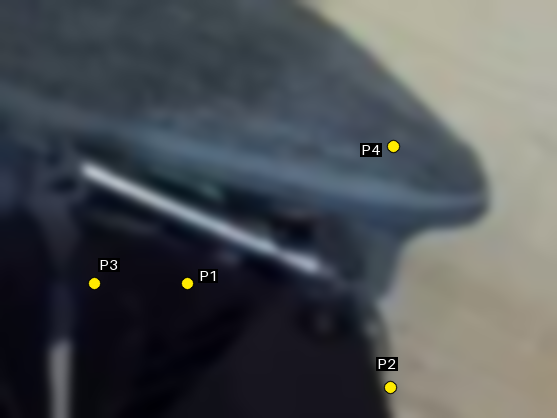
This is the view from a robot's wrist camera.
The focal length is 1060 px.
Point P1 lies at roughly 6.2 in from the camera.
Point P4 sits 9.4 in from the camera.
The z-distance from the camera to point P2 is 13.4 in.
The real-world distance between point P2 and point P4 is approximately 4.8 in.
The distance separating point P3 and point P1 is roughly 0.5 in.
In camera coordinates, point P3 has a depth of 6.2 in.
